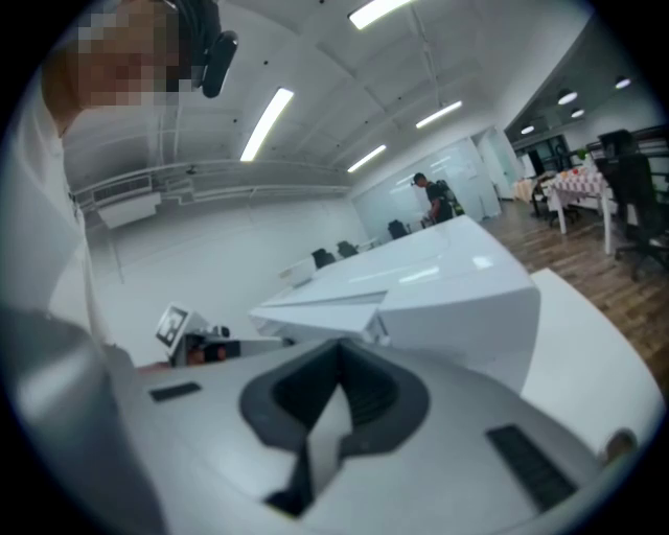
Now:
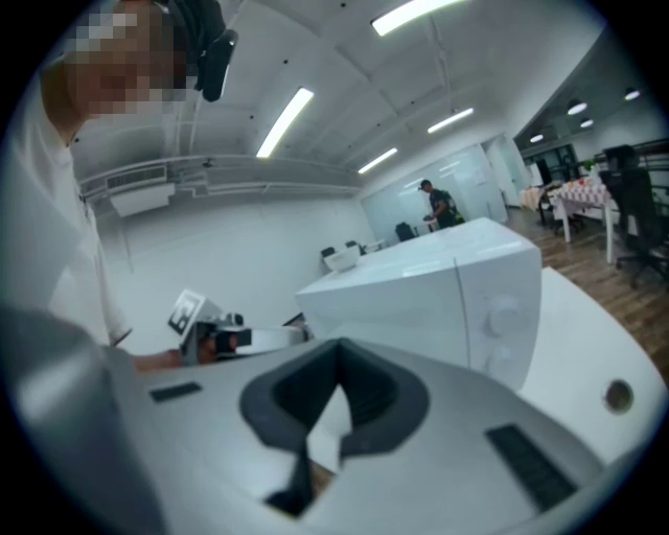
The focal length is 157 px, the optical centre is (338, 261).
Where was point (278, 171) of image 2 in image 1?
[265, 174]
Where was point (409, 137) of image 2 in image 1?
[398, 133]
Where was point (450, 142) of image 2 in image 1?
[439, 137]
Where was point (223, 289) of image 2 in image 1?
[214, 297]
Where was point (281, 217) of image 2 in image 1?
[271, 221]
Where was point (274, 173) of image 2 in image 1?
[261, 177]
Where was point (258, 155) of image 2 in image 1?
[242, 159]
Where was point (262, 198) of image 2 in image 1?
[251, 202]
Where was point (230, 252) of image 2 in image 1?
[219, 259]
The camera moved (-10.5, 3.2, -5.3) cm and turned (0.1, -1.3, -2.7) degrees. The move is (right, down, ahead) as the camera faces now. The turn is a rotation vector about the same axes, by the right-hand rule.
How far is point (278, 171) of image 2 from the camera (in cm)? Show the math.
In image 1: (265, 174)
Lens distortion: too large to triangulate
Estimated depth ≈ 342.9 cm
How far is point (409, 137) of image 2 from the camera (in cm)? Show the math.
In image 1: (398, 133)
Lens distortion: too large to triangulate
Estimated depth ≈ 402.3 cm
